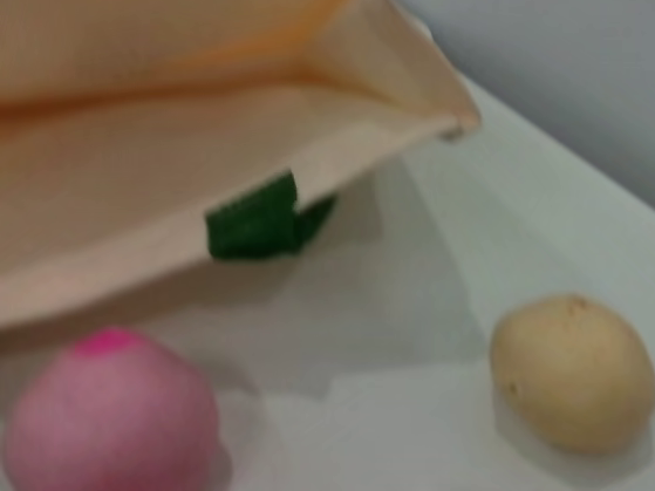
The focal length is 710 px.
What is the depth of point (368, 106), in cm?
34.9
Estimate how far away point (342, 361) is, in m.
0.33
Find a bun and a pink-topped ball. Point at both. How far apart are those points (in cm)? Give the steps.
Bun: pixel (573, 372), depth ≈ 27.2 cm
Pink-topped ball: pixel (111, 416), depth ≈ 23.2 cm
Difference in the image plane ≈ 16.1 cm
Depth difference = 27.2 - 23.2 = 4.0 cm
Straight-line distance = √(difference in the image plane² + depth difference²) = √(16.1² + 4.0²) = 16.6 cm
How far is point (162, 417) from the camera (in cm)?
24.0
